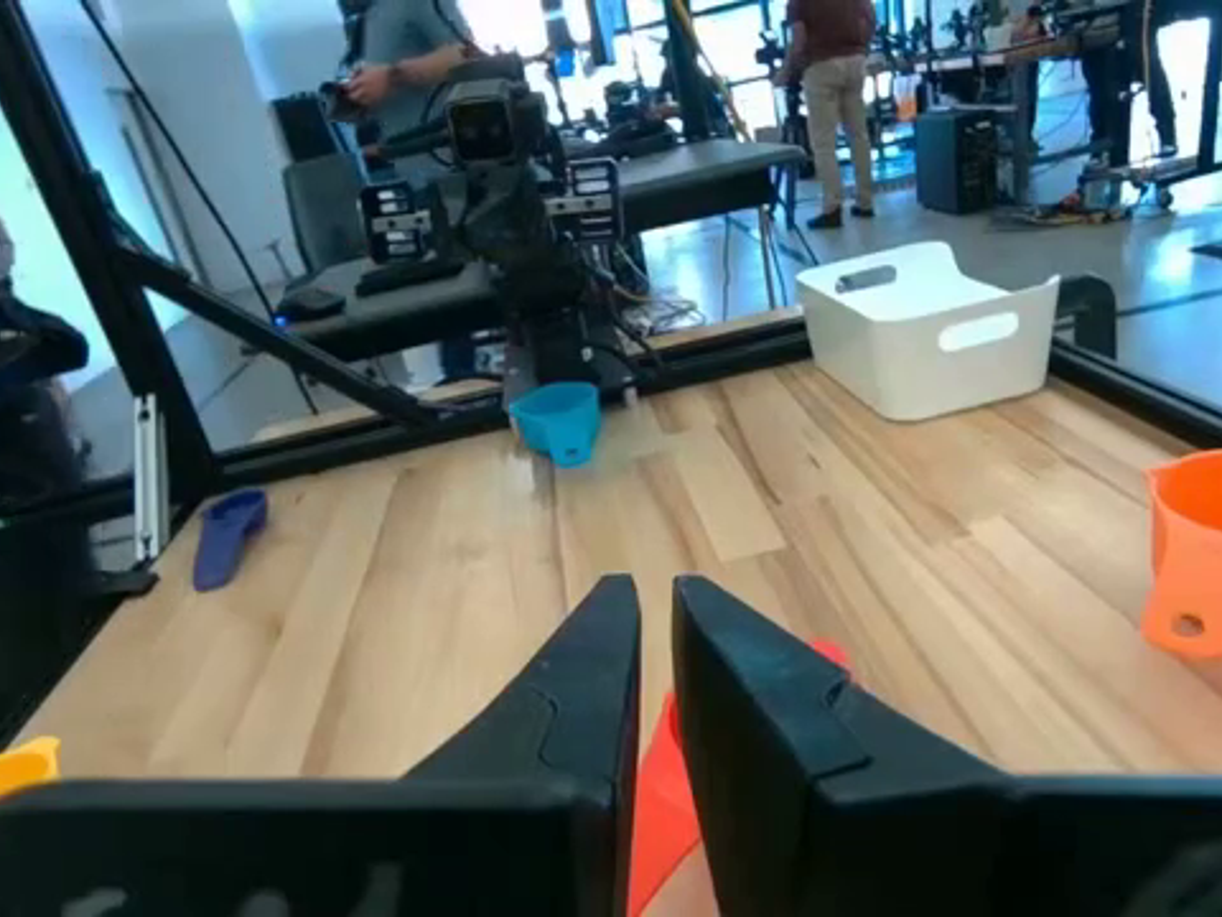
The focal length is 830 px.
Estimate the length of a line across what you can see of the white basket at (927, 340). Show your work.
Physical size ≈ 18.8 cm
Edges: (816, 355), (1054, 299)
Size in pixels = √((1054 - 816)² + (355 - 299)²) = 244 px
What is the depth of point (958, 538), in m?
0.457
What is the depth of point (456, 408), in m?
0.771
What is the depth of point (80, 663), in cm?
54.3
